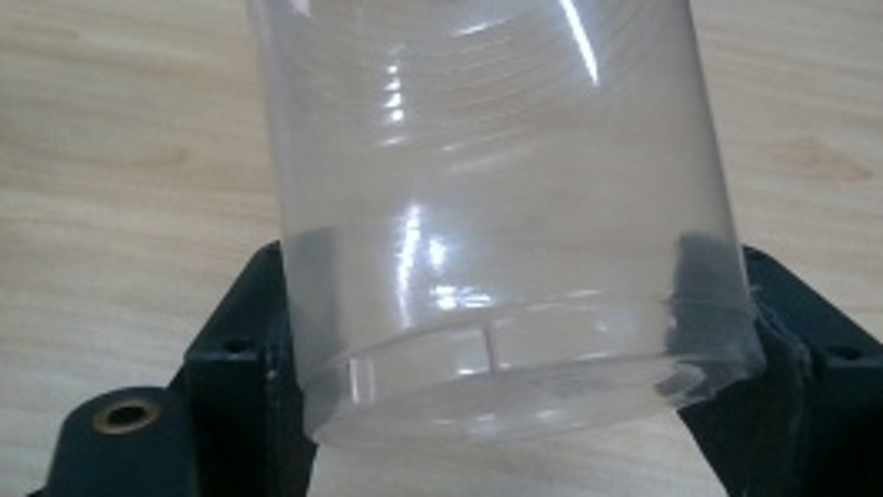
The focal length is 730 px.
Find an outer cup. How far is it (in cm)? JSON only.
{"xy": [518, 288], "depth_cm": 6.9}
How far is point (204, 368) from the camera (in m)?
0.071
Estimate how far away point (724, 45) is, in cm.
34.2
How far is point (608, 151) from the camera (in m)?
0.072
